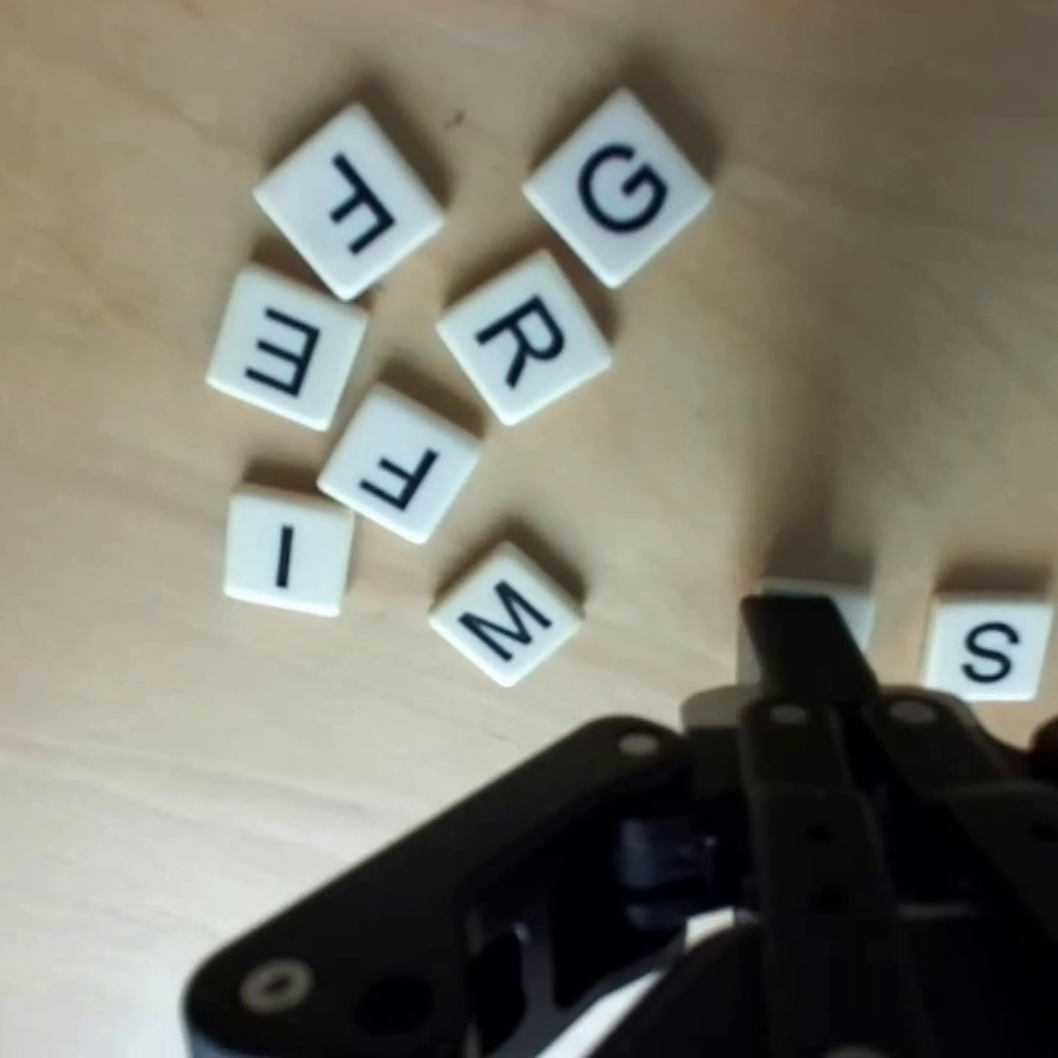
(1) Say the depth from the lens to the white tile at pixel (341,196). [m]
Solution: 0.142 m.
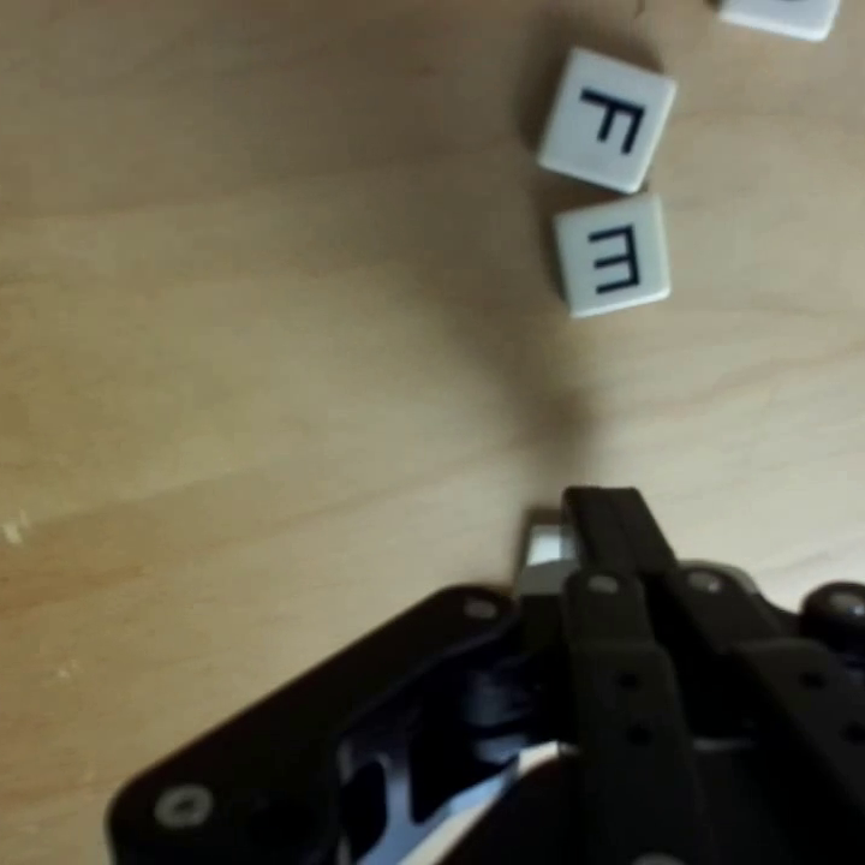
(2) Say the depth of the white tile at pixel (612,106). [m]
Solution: 0.144 m.
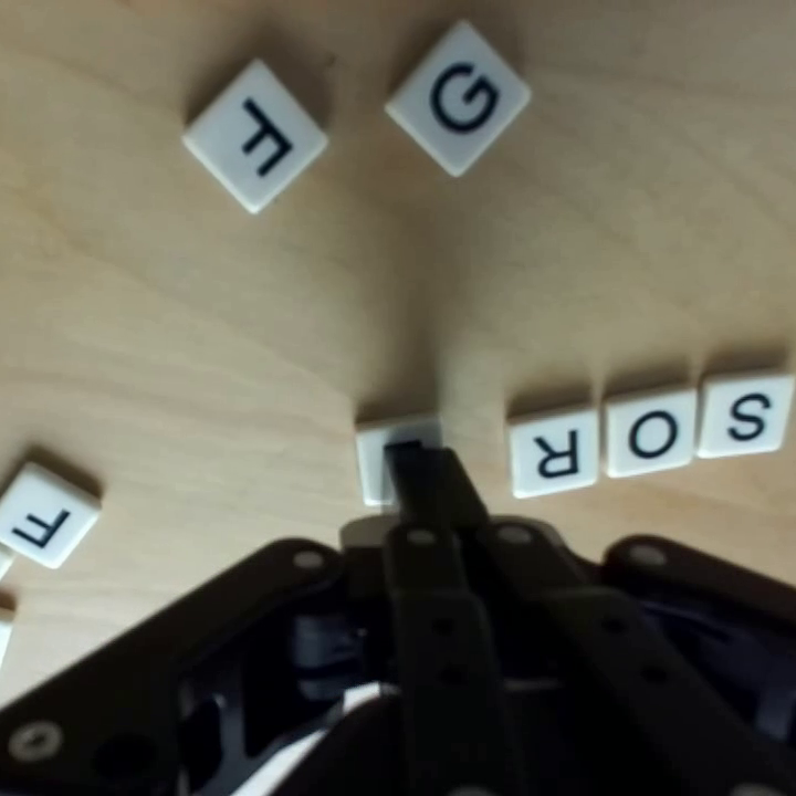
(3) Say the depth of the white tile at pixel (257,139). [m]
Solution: 0.139 m.
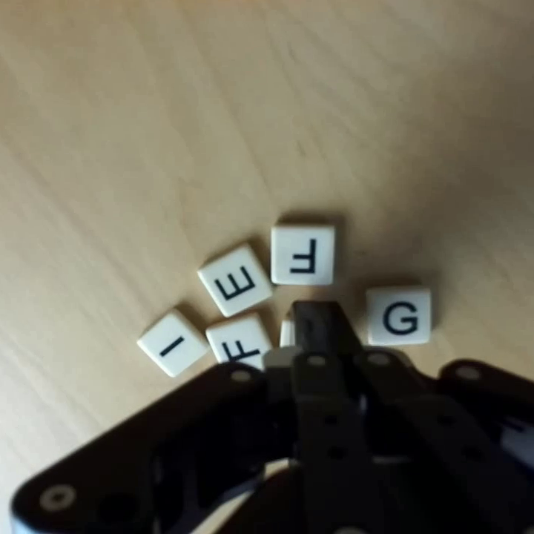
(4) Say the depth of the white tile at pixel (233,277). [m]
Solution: 0.170 m.
